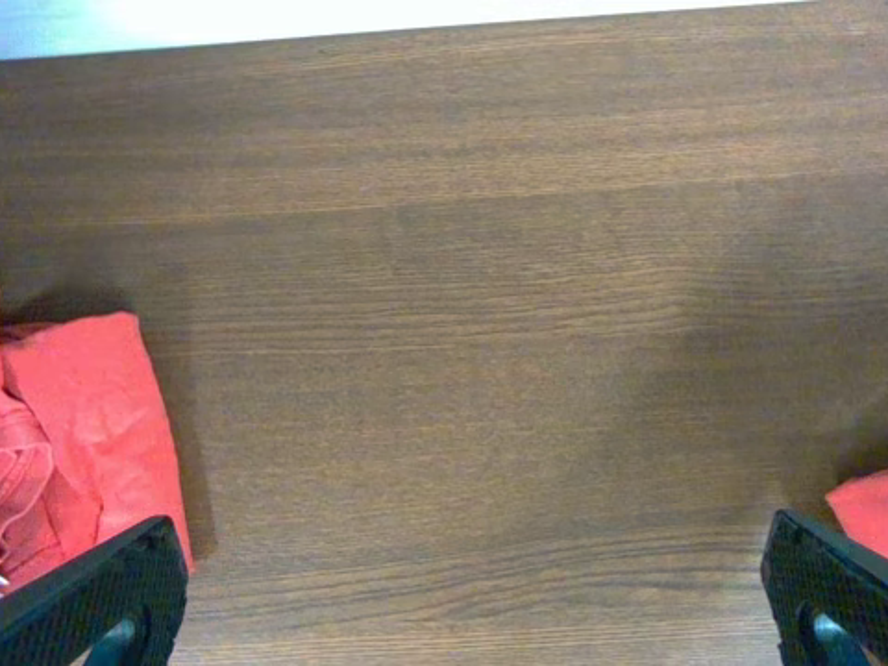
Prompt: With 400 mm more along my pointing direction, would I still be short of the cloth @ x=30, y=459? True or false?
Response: False

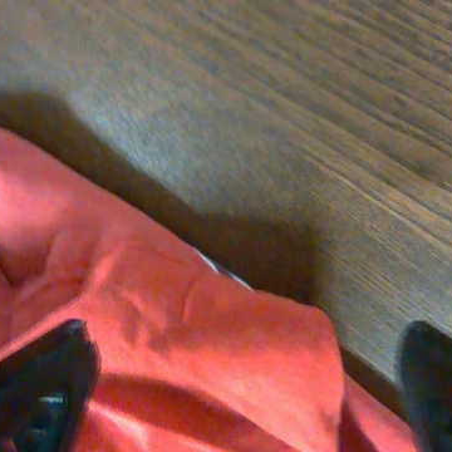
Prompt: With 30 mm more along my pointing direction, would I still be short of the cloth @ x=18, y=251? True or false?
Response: True

